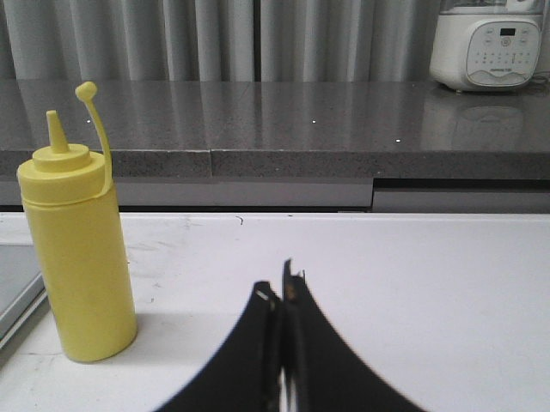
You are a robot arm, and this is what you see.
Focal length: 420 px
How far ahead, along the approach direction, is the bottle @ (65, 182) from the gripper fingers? 17.7 cm
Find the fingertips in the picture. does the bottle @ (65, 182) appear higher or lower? higher
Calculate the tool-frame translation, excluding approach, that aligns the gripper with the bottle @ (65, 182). 14.6 cm to the left, then 2.3 cm down
